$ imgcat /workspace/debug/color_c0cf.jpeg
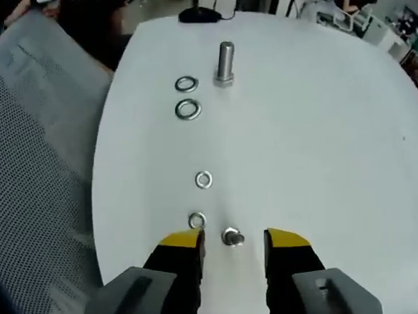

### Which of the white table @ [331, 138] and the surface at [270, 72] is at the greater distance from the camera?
surface at [270, 72]

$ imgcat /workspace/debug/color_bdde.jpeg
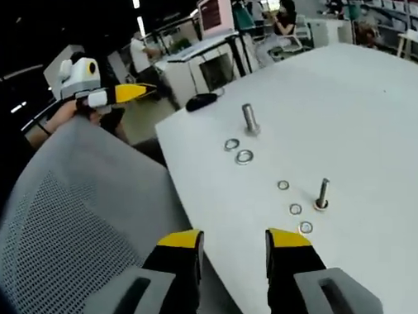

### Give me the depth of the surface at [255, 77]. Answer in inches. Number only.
23.5

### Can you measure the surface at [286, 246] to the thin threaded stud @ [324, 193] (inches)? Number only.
5.4

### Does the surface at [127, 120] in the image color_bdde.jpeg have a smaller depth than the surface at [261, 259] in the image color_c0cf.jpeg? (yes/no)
No

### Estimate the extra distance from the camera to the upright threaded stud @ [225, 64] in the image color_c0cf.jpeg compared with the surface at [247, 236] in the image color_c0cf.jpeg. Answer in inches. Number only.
1.9

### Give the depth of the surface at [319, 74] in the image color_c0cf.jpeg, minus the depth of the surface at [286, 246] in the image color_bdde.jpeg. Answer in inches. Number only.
7.5

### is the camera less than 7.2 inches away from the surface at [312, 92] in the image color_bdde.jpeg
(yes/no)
No

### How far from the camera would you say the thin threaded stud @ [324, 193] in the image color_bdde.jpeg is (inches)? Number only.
6.8

